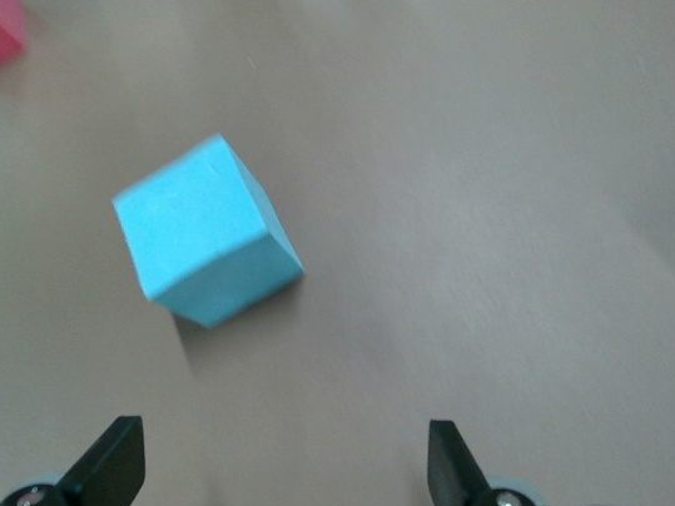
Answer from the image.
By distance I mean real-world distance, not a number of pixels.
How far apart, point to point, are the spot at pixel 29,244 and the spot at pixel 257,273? 0.181m
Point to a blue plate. No blue plate in this image
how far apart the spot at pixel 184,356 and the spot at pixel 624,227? 0.238m
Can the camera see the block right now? Yes
